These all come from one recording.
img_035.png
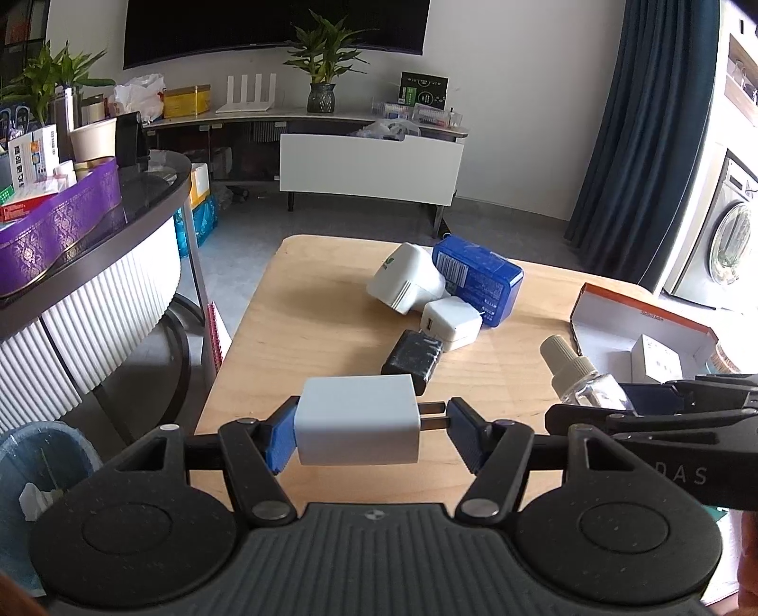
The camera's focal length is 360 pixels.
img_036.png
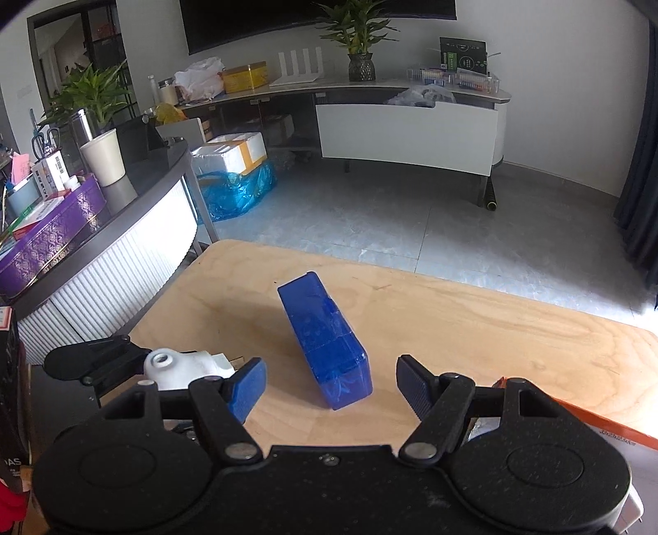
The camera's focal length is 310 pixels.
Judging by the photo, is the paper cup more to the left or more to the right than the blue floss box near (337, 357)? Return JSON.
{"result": "left"}
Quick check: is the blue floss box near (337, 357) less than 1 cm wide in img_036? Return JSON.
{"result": false}
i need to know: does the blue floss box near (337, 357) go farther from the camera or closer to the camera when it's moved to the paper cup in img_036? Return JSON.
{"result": "farther"}
